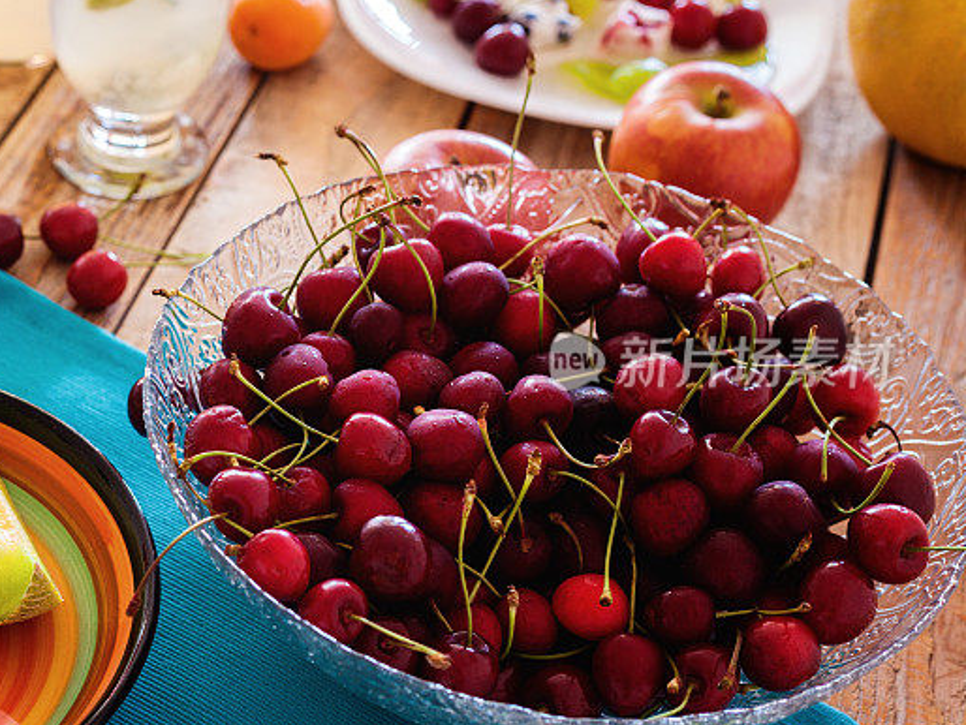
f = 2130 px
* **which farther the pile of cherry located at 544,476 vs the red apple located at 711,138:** the red apple
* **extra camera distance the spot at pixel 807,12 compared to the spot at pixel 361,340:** 33.5 cm
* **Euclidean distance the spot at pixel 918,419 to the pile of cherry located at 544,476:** 15.0 cm
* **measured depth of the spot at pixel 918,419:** 67.8 cm
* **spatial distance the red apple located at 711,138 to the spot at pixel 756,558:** 27.8 cm
